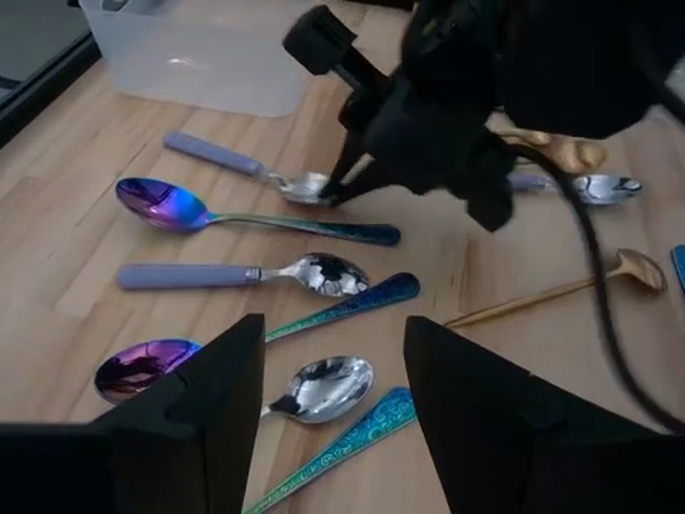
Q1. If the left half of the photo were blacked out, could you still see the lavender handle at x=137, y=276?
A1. no

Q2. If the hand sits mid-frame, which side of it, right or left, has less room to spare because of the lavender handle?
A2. left

